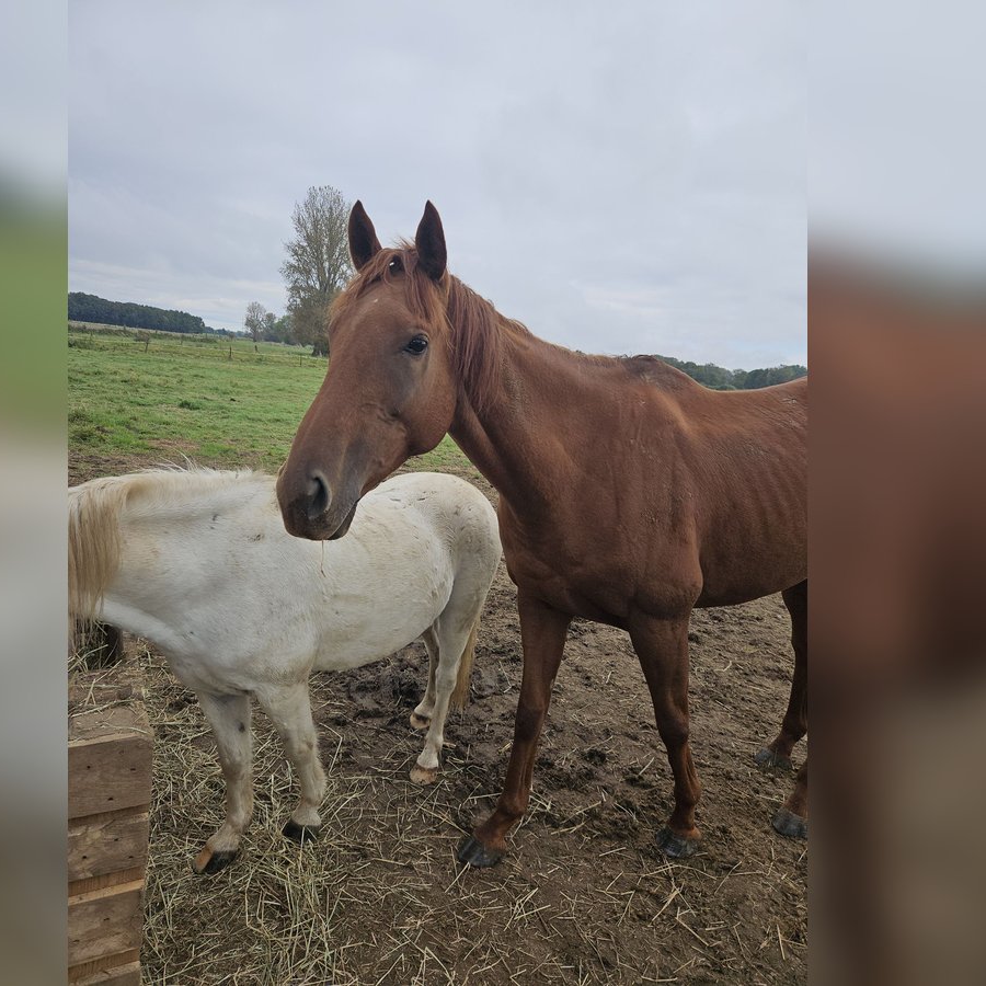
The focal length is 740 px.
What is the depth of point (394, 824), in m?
2.364
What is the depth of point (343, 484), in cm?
156.4
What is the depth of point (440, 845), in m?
2.285
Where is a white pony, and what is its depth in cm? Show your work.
Pixel: (281, 604)
Opposite edges: (68, 576), (474, 627)
Apparent span = sqrt((474 - 68)**2 + (627 - 576)**2) = 409 px
Real span ~ 117.6 cm
Depth = focal length * real span / apparent span = 740 * 117.6 / 409 = 212.8 cm
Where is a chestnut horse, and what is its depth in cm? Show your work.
Pixel: (566, 486)
Opposite edges: (345, 291), (803, 702)
Apparent span = sqrt((803 - 345)**2 + (702 - 291)**2) = 615 px
Real span ~ 161.9 cm
Depth = focal length * real span / apparent span = 740 * 161.9 / 615 = 194.8 cm
